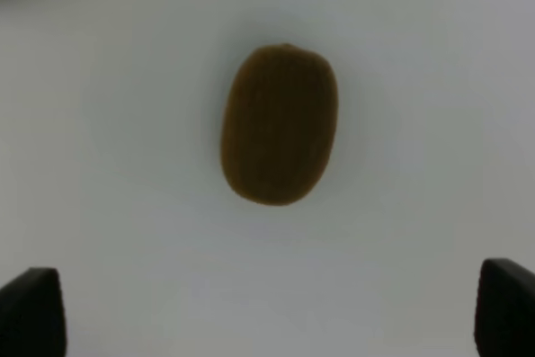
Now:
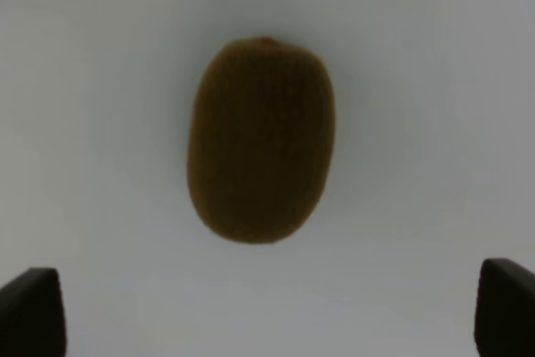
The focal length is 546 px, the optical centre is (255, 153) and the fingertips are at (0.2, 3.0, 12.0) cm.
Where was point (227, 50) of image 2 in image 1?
[259, 50]
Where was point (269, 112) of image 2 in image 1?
[292, 96]
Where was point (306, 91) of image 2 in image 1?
[320, 80]
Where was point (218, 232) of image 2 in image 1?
[243, 195]
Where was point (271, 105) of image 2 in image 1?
[294, 91]
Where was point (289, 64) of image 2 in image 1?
[307, 59]
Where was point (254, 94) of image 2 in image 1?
[281, 82]
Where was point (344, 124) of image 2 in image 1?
[343, 118]
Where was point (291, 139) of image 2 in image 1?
[307, 118]
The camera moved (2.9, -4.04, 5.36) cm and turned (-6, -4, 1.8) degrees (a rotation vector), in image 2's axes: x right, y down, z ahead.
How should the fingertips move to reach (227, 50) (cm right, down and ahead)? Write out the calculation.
In image 1: (259, 50)
Lens distortion: small
With the camera's turn undone = (259, 50) rotated by (6, 4, -1.8) degrees = (294, -12)
Disparity in x = 294 - 227 = 67 px
Pixels from centre = 294 - 255 = 39 px
Depth = (focal length * move right - pixels from centre * move ahead) / disparity = (546 * 2.9 - 39 * 5.36) / 67 = (1583.4 - 209.04) / 67 = 1374.36 / 67 = 20.5 cm
Right of the camera = (x - centre x) * depth / focal length = (227 - 255) * 20.5 / 546 = -1.1 cm
Down from the camera = (y - centre y) * depth / focal length = (50 - 153) * 20.5 / 546 = -3.9 cm
From the fingertips = (right, down, depth) - fingertips = (-1.1, -3.9, 20.5) - (0.2, 3.0, 12.0) = (-1.3, -6.9, 8.5) cm
Between the fingers? no
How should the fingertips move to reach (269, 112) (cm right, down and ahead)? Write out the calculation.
In image 1: (292, 96)
Lens distortion: small
With the camera's turn undone = (292, 96) rotated by (6, 4, -1.8) degrees = (329, 35)
Disparity in y = 35 - 112 = -77 px
Pixels from centre = 35 - 153 = -118 px
Depth = (focal length * move down - pixels from centre * move ahead) / disparity = (546 * (-4.04) - (-118) * 5.36) / (-77) = (-2205.84 - (-632.48)) / (-77) = -1573.36 / (-77) = 20.4 cm
Right of the camera = (x - centre x) * depth / focal length = (269 - 255) * 20.4 / 546 = 0.5 cm
Down from the camera = (y - centre y) * depth / focal length = (112 - 153) * 20.4 / 546 = -1.5 cm
From the fingertips = (right, down, depth) - fingertips = (0.5, -1.5, 20.4) - (0.2, 3.0, 12.0) = (0.3, -4.5, 8.4) cm
Between the fingers? no
